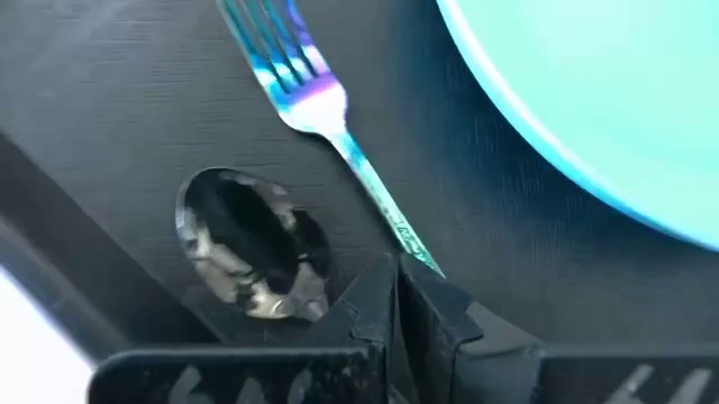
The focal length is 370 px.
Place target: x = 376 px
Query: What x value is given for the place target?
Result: The place target's x value is 376 px.
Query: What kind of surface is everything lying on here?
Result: Everything is lying on a dark surface with a fine grain.
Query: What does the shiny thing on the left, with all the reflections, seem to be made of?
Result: Polished metal
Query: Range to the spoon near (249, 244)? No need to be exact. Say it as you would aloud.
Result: one hundred twenty-five millimetres
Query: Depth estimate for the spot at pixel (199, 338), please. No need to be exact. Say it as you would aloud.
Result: one hundred twenty-two millimetres
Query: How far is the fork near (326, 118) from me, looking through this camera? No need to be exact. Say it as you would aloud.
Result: one hundred thirty millimetres
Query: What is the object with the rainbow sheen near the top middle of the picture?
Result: A fork
